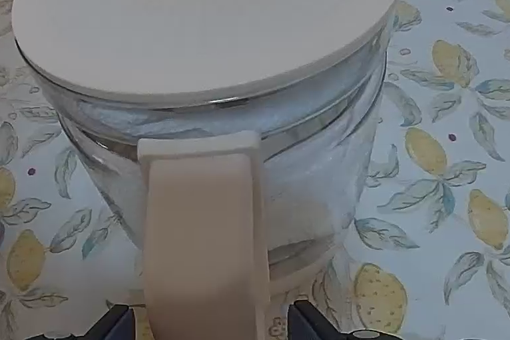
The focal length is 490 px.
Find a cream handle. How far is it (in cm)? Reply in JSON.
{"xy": [204, 227], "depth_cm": 13.6}
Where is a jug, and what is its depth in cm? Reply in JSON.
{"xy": [204, 35], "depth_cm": 14.1}
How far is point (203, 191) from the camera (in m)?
0.14
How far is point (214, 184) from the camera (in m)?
0.14
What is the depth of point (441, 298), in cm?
25.8
